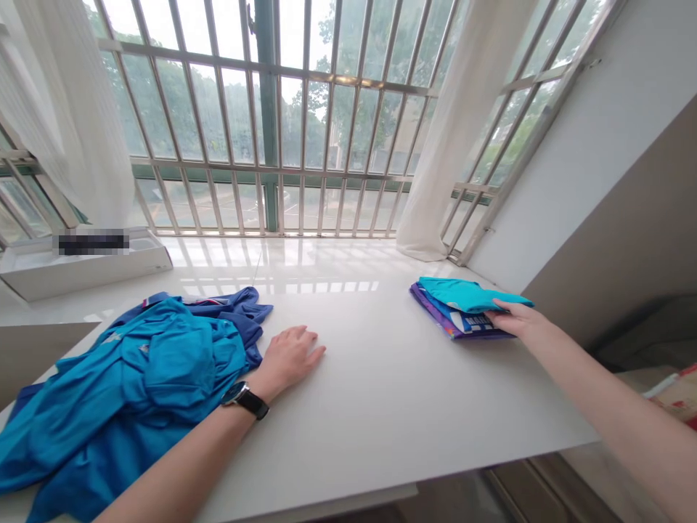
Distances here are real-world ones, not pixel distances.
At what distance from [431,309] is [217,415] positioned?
1.595 feet

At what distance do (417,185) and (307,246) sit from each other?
678mm

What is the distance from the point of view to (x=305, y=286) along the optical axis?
149.4cm

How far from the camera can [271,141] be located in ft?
3.023

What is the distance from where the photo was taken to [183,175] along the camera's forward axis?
909 millimetres

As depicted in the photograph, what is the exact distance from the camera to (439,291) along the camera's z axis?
0.586 m

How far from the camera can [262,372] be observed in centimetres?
34.2

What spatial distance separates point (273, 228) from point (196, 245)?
428 millimetres

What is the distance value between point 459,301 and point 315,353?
335 millimetres

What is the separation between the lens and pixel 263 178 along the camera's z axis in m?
1.043

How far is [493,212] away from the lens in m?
0.905

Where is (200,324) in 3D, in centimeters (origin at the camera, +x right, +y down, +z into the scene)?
(-28.0, 15.6, 40.6)

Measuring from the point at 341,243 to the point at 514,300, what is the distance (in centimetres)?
88.8

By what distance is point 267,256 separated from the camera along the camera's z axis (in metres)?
1.298

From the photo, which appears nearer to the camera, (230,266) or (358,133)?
(358,133)

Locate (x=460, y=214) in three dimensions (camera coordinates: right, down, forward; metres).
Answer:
(0.517, -0.288, 1.083)

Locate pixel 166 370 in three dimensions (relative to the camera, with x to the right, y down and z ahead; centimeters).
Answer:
(-26.0, 20.6, 30.5)

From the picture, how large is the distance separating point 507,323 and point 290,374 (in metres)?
0.406

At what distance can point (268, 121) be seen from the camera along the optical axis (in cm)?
88.5
